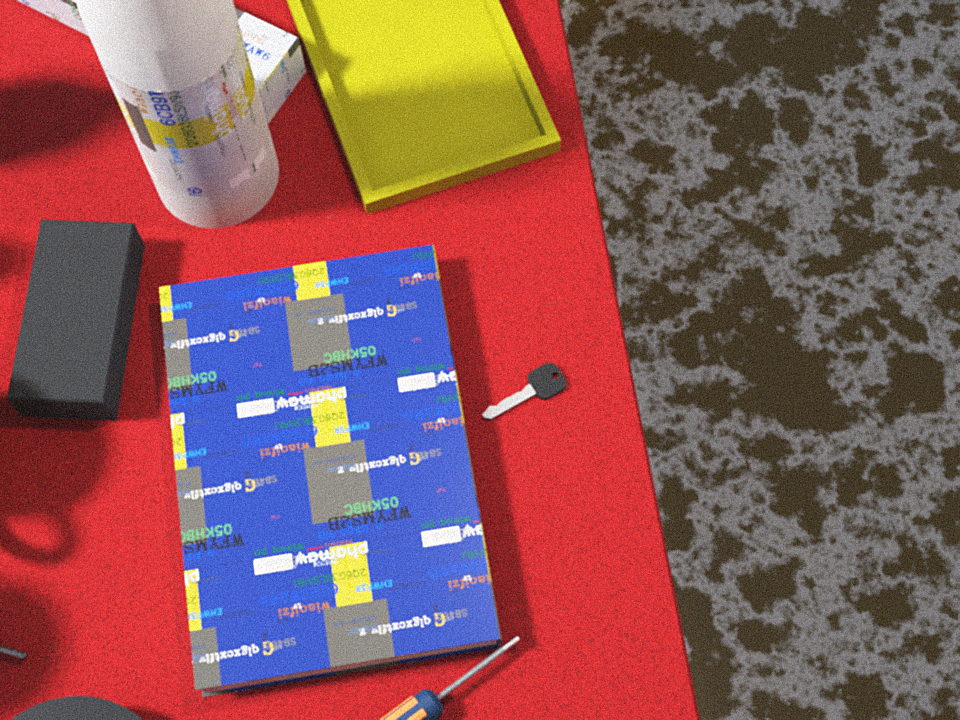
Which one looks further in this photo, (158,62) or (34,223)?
(34,223)

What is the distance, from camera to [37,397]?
2.808 feet

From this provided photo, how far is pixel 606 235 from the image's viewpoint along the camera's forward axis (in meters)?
1.90

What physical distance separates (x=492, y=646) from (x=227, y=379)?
0.698 ft

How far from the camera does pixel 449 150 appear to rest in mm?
945

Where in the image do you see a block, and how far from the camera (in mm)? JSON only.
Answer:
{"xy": [77, 320], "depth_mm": 874}

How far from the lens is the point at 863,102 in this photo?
1.97 meters

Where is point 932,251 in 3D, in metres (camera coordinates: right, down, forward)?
(0.558, -0.134, 1.879)

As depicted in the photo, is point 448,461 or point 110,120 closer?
point 448,461

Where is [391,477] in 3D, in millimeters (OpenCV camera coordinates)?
(-49, 65, 842)

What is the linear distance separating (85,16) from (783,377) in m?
1.21

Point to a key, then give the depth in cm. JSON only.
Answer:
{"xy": [536, 387], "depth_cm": 88.0}

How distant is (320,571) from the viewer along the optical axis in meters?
0.82

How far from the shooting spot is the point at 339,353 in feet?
2.86

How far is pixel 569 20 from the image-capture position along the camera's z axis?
79.80 inches

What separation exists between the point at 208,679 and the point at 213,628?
1.07 inches

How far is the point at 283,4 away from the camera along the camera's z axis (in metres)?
0.99

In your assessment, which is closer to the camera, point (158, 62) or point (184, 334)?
point (158, 62)

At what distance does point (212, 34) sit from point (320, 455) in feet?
0.77
